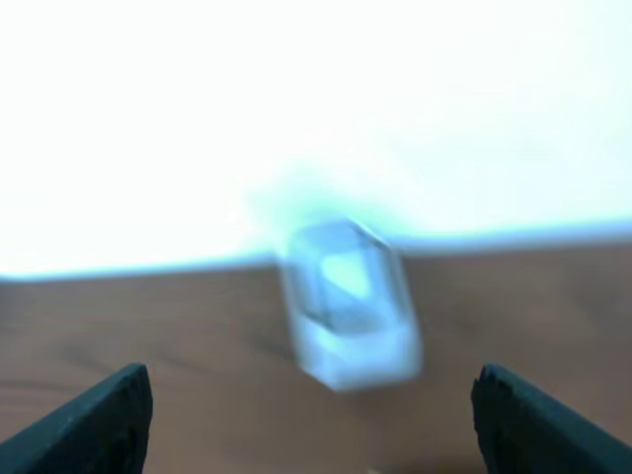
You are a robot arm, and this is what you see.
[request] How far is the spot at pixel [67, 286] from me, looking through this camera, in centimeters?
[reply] 49.7 cm
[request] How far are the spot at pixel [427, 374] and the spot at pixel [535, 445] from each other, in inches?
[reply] 14.2 in
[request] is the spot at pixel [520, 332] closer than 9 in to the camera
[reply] no
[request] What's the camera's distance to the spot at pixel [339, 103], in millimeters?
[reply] 346 mm
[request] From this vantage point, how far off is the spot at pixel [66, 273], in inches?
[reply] 19.6 in
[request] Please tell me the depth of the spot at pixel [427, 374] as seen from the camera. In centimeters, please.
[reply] 40.7 cm
